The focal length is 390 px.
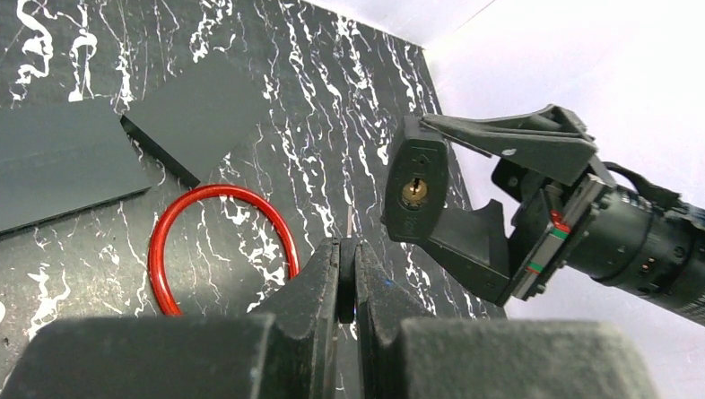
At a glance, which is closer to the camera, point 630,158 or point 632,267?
point 632,267

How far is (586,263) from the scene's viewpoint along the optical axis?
0.22 metres

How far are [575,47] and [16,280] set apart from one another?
85.1cm

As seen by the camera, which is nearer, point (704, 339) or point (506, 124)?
point (506, 124)

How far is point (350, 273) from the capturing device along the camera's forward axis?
0.12 metres

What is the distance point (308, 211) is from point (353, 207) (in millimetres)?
84

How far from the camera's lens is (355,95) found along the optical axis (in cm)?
68.3

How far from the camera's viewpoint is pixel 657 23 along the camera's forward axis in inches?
24.12

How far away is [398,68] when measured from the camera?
2.640 feet

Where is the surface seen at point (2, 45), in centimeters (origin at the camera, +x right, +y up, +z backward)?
(-32.6, 14.3, -35.9)

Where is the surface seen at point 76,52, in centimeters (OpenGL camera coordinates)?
(-28.6, 15.3, -40.0)

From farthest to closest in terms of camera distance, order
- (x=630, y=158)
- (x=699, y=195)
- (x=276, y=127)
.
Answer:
(x=630, y=158), (x=699, y=195), (x=276, y=127)

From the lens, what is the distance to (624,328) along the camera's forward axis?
64.7cm

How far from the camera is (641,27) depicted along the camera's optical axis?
62.7cm

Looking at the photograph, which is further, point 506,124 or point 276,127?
point 276,127

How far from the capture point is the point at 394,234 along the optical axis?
203 mm

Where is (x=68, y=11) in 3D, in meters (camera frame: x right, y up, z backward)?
(-0.301, 0.200, -0.408)

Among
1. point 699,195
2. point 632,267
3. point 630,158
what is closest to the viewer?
point 632,267

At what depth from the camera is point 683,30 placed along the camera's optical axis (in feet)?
1.94

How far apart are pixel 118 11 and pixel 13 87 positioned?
15.2 cm

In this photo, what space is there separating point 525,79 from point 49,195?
2.555 ft

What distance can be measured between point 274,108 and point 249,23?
13.9cm

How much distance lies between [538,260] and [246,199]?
35.0 cm
